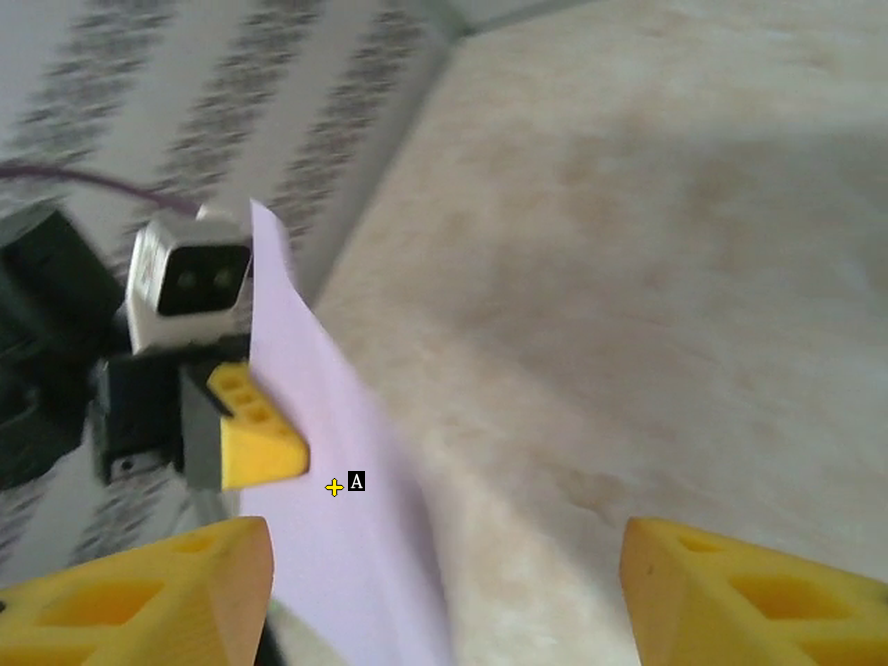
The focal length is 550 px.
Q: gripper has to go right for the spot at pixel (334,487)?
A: Nope
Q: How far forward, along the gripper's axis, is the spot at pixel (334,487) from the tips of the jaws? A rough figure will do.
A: 11 centimetres
